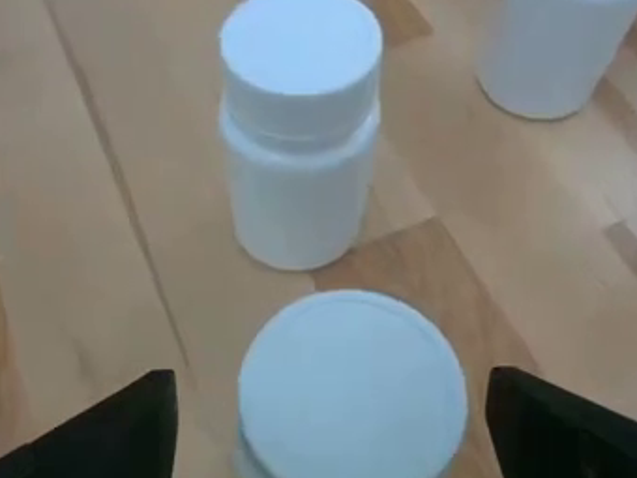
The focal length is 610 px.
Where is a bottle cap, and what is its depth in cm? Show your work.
Position in the image: (302, 34)
Endpoints: (223, 63), (379, 63)
Size in pixels = 379 - 223 = 156 px
Real size ≈ 3.3 cm
Distance from the camera = focal length * real size / size in pixels = 610 * 3.3 / 156 = 12.9 cm
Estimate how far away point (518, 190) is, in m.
0.20
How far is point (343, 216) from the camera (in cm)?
16.5
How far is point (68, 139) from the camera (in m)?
0.21
